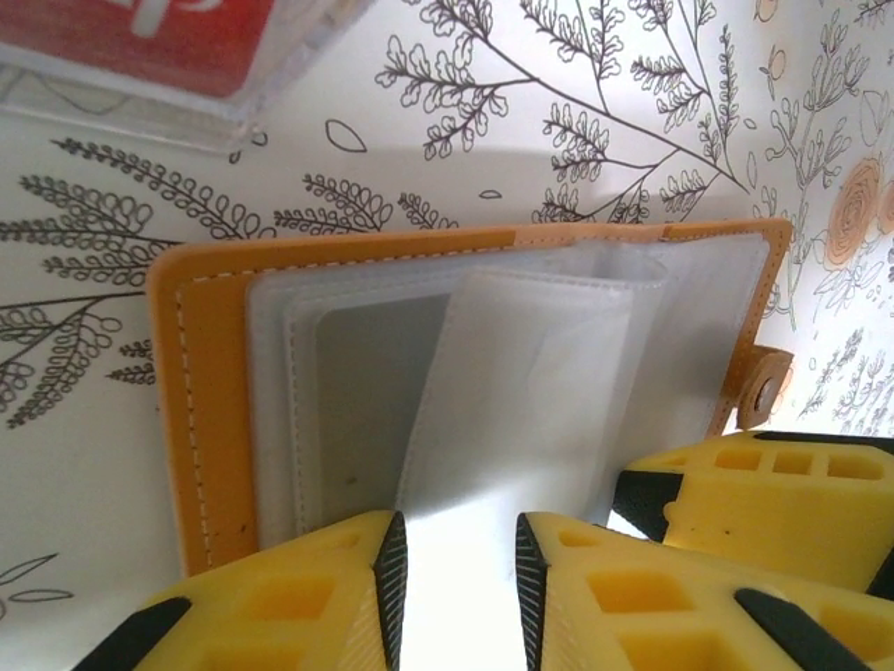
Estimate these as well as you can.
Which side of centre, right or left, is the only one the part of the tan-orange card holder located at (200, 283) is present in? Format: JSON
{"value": "left"}
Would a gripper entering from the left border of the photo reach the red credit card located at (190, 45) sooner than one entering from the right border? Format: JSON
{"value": "yes"}
